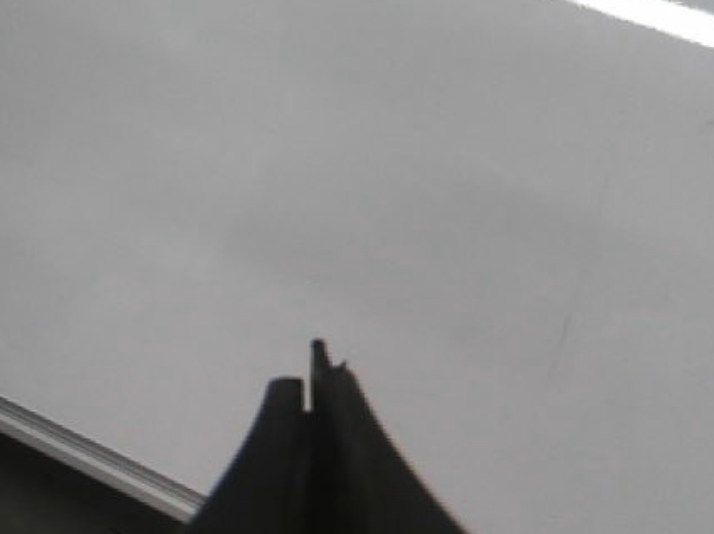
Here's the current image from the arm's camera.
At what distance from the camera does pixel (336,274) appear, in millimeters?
around 362 mm
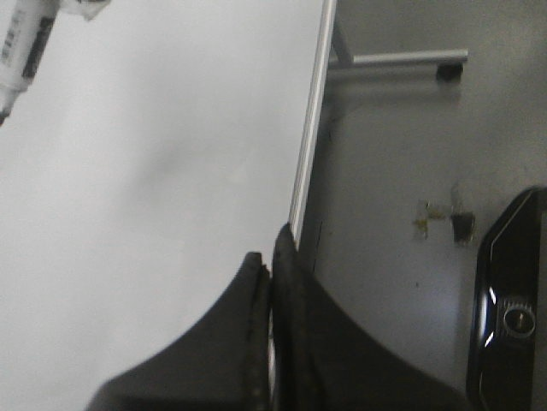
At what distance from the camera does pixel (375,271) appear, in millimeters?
around 1014 mm
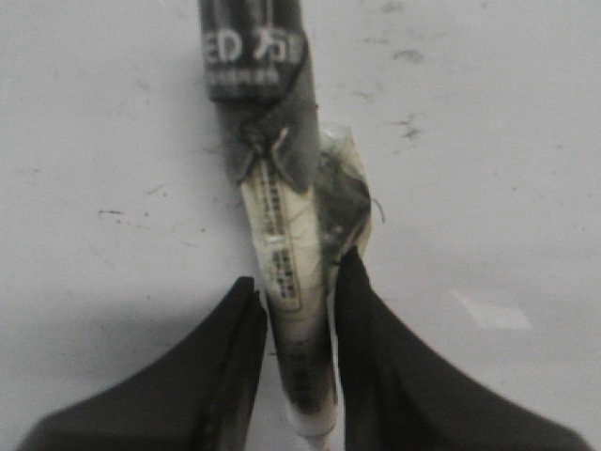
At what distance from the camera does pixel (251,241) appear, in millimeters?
around 132 mm
